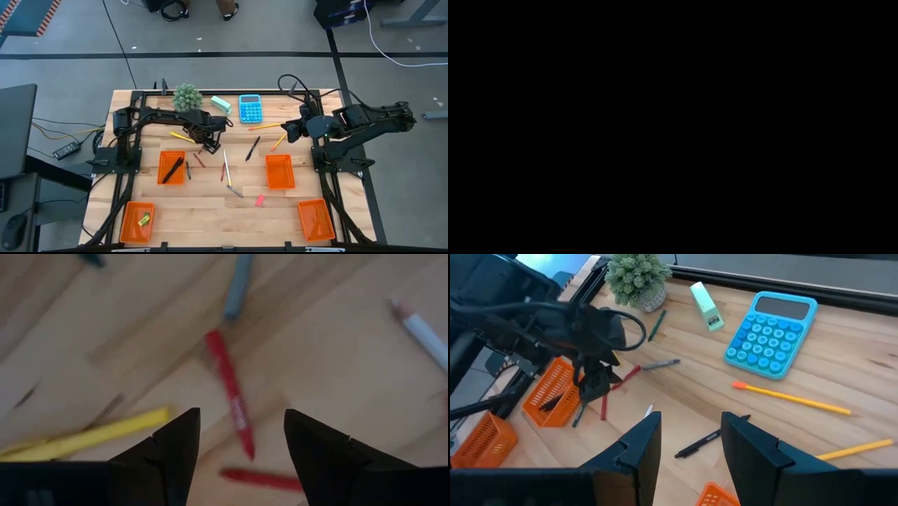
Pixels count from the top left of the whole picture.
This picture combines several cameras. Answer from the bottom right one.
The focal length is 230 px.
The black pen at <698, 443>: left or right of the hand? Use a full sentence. From the hand's current position, the black pen at <698, 443> is to the right.
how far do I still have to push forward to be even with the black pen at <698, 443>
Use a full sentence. The forward distance from the fingertips along the approach axis to the black pen at <698, 443> is 22.8 centimeters.
